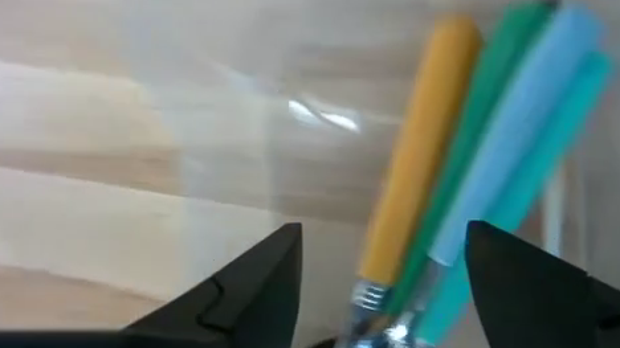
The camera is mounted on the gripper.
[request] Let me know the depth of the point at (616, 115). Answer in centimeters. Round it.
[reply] about 14 centimetres
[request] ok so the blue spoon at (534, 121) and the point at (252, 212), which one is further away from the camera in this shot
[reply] the point at (252, 212)
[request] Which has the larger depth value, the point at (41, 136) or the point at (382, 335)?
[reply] the point at (41, 136)
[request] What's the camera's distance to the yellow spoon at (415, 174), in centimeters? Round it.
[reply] about 14 centimetres
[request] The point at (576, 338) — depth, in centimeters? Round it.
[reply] about 6 centimetres
